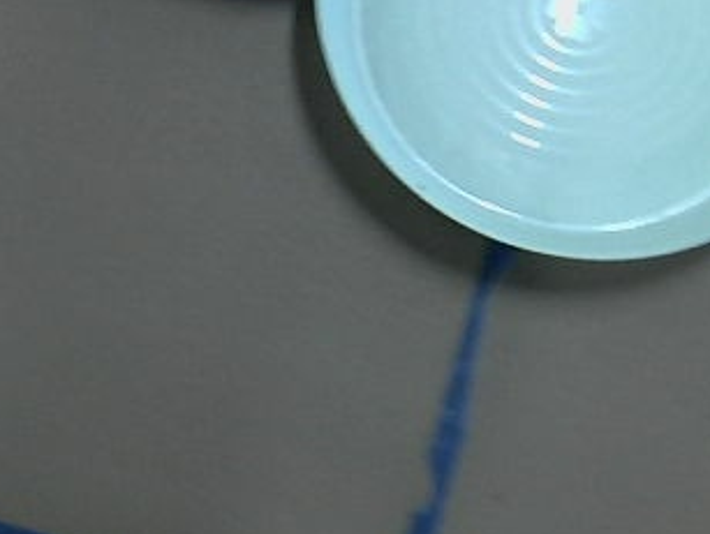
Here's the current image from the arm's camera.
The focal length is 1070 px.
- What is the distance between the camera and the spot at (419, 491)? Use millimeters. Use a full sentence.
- The z-distance from the camera to the spot at (419, 491) is 357 mm.
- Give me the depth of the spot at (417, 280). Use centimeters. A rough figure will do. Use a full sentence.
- The range from the camera to the spot at (417, 280) is 37 cm.
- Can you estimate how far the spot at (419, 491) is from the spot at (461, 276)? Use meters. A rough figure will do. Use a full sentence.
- Taking depth into account, the spot at (461, 276) and the spot at (419, 491) are 0.07 m apart.
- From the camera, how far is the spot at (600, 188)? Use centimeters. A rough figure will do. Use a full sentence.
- The camera sees the spot at (600, 188) at a depth of 38 cm.
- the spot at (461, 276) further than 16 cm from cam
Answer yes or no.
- yes
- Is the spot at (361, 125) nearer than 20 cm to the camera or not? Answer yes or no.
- no
